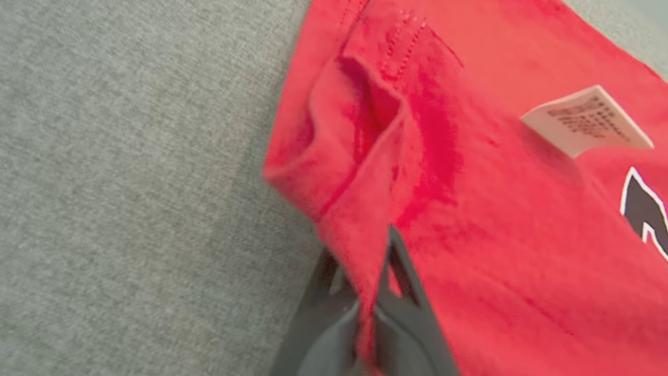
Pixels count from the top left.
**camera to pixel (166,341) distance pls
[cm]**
About 10.2 centimetres

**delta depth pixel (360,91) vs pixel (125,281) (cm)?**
About 2.9 centimetres

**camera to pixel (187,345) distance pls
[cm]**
About 10.3 centimetres

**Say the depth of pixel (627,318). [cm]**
About 13.7 centimetres

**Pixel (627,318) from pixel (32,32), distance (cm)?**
About 18.7 centimetres

